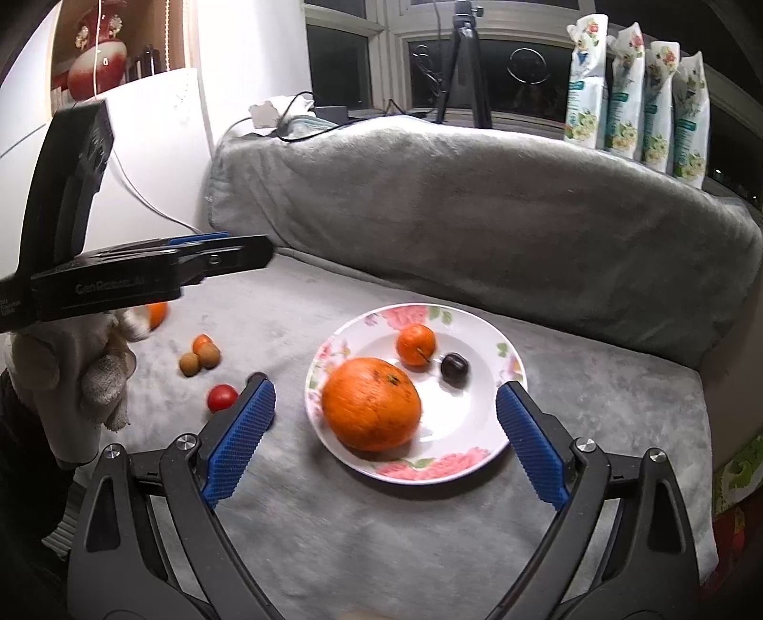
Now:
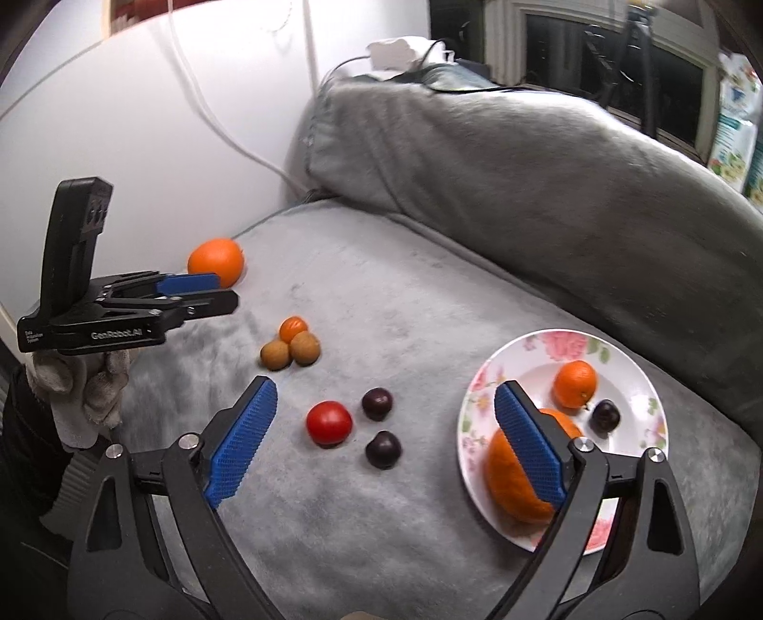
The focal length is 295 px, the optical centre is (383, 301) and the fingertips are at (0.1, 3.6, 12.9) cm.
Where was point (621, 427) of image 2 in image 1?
[474, 373]
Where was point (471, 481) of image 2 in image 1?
[317, 424]
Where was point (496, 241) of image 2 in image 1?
[352, 251]
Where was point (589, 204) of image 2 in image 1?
[407, 199]
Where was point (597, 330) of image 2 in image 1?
[451, 302]
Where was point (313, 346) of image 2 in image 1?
[214, 352]
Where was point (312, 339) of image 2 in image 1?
[213, 347]
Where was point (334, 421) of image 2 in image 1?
[223, 396]
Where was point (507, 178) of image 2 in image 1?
[345, 197]
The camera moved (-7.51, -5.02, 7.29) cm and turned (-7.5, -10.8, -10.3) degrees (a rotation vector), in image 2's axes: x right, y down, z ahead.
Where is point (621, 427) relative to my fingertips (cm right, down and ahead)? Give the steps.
Match in image 1: (474, 373)
Lens distortion: too large to triangulate
Depth by eye ~ 16.0 cm
Right of the camera ~ 19.0 cm
Down from the camera ~ 10.1 cm
Offset = (right, down, depth) - fingertips = (19.0, 10.1, 16.0) - (0.1, 3.6, 12.9) = (18.9, 6.5, 3.1) cm
Between the fingers? no
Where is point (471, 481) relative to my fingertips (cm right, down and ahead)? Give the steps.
Match in image 1: (317, 424)
Lens distortion: too large to triangulate
Depth by eye ~ 14.3 cm
Right of the camera ~ 5.2 cm
Down from the camera ~ 10.6 cm
Offset = (right, down, depth) - fingertips = (5.2, 10.6, 14.3) - (0.1, 3.6, 12.9) = (5.1, 7.0, 1.4) cm
Between the fingers? no
